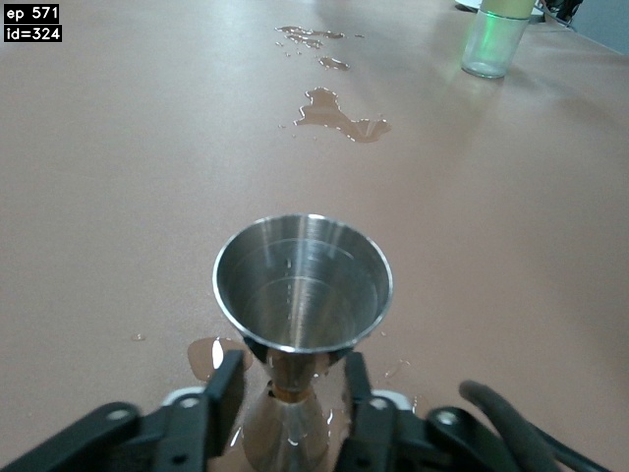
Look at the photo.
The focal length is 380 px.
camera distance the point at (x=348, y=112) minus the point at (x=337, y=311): 32.7 cm
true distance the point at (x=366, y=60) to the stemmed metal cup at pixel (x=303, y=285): 56.1 cm
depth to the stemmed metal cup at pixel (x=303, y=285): 13.0 cm
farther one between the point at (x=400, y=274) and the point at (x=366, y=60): the point at (x=366, y=60)
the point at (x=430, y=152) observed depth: 40.0 cm
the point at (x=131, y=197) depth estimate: 30.1 cm
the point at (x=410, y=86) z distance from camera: 53.4 cm
